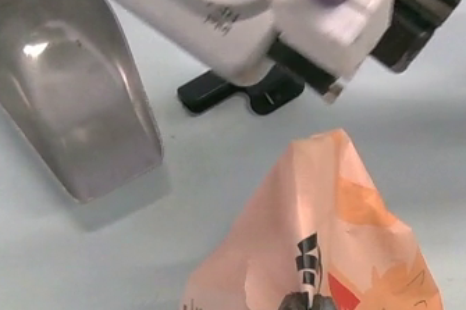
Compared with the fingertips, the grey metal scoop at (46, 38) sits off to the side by 160mm to the left.
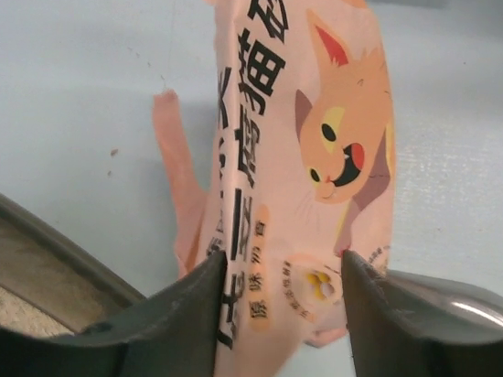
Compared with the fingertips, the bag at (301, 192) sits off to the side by 8mm to the right.
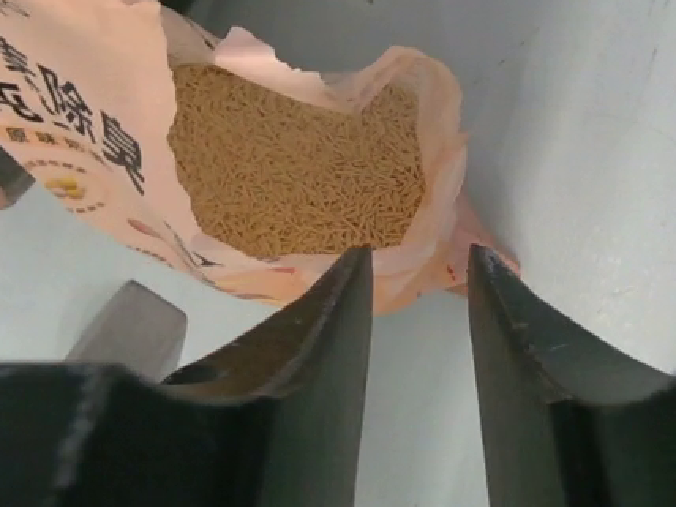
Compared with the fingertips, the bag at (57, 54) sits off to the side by 103mm to the left.
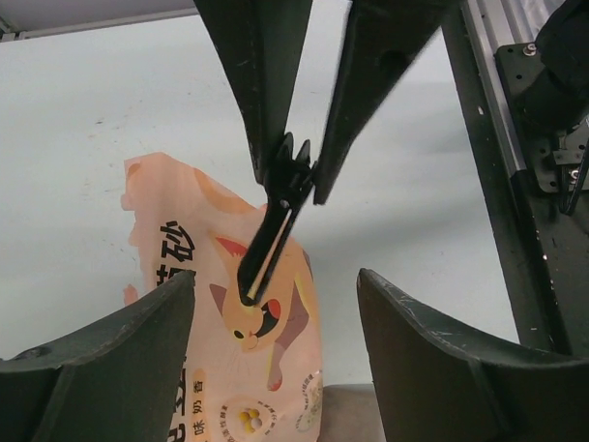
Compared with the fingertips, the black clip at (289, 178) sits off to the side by 5mm to the right.
